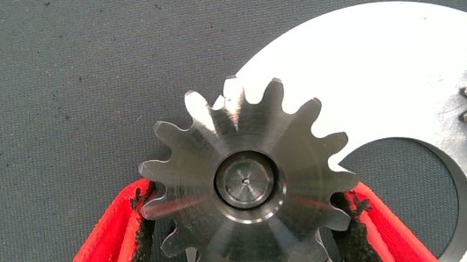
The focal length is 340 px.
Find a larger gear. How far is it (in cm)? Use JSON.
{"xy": [247, 189], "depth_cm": 7.7}
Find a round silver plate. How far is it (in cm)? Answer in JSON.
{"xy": [384, 69], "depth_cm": 10.7}
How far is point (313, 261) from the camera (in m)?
0.077
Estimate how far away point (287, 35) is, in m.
0.108
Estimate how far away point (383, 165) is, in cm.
11.1
